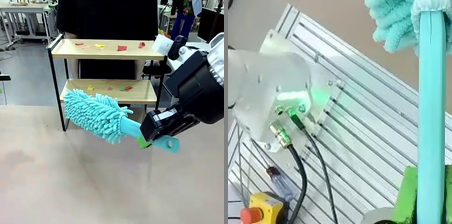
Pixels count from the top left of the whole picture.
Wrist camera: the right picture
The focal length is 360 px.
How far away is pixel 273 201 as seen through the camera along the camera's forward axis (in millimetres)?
770

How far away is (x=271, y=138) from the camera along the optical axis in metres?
0.753

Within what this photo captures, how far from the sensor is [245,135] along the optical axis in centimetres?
86.3

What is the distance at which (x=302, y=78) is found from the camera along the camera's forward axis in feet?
2.377

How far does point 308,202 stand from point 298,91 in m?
0.235

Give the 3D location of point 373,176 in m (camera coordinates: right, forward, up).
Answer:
(0.060, 0.671, -0.120)

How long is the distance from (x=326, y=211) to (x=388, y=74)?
0.306 m

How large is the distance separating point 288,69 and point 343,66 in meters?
0.107

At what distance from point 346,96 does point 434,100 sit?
1.909ft

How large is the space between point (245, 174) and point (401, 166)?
415 mm

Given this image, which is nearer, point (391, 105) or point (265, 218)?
point (391, 105)

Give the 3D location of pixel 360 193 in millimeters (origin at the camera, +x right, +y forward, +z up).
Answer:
(35, 687, -156)

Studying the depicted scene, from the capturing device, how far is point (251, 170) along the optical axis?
853 millimetres

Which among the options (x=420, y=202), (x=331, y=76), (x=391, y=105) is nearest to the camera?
(x=420, y=202)

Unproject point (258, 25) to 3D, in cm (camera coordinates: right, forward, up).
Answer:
(-43.9, 184.9, 44.3)

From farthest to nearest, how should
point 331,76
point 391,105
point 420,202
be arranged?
point 331,76, point 391,105, point 420,202

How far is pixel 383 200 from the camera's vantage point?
2.163ft

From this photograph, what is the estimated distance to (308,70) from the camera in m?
0.739

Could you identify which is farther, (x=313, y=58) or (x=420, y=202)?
(x=313, y=58)

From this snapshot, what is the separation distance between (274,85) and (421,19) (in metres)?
0.569

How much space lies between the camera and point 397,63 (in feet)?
1.624

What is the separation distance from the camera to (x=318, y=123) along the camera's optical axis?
0.734 m

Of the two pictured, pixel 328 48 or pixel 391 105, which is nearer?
pixel 391 105
